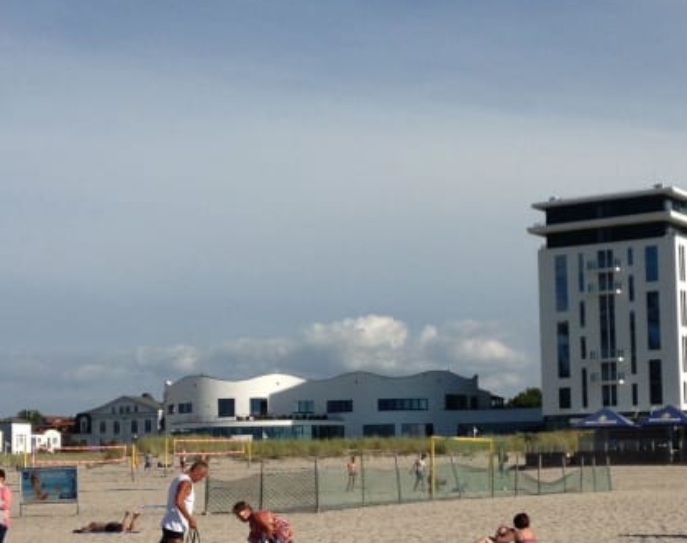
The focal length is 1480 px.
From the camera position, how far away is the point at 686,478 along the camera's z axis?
51947 millimetres

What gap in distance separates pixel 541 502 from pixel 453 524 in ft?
26.0

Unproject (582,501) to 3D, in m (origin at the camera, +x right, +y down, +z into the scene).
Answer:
(5.82, 5.61, 36.54)

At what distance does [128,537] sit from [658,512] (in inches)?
444

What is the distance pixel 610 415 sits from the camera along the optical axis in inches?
2482

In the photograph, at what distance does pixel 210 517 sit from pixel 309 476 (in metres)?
4.29

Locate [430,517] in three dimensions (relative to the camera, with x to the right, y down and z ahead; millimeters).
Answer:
(1768, 5045, 30518)

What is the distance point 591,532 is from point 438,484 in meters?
11.7

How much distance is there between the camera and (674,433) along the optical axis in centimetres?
7101

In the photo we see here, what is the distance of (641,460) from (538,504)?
33.1 metres

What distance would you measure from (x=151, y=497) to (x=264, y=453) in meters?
28.4

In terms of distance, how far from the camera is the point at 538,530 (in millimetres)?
26869

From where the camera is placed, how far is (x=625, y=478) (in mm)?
52876

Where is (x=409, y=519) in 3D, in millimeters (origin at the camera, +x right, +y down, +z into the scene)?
(1317, 5019, 30132)

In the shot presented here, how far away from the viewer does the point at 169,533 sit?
15580 mm

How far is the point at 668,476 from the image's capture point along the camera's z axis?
53847 millimetres

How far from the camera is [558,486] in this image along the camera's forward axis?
4039cm

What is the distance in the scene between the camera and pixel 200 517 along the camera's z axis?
31.6 meters
